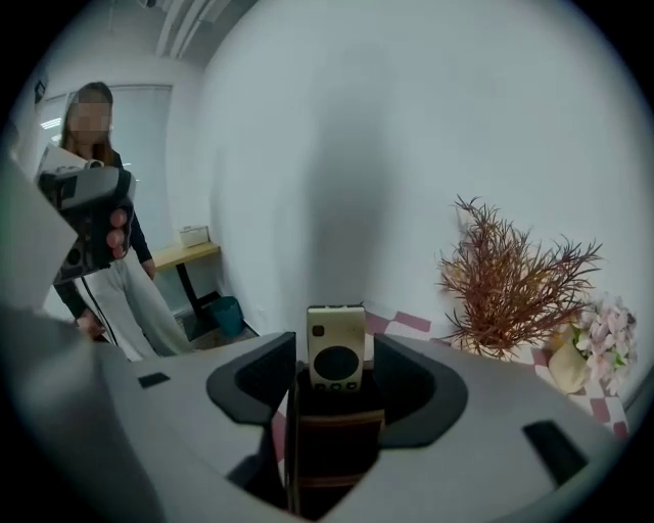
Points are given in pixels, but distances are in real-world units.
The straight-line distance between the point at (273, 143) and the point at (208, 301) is 68.2 inches.
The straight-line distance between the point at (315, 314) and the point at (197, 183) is 64.4 inches.
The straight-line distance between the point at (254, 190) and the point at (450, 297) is 27.9 inches.
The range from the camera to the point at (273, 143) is 16.6 inches.
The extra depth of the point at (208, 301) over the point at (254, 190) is 34.3 inches.
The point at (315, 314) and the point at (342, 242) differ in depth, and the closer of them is the point at (315, 314).
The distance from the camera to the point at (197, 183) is 40.5 inches.
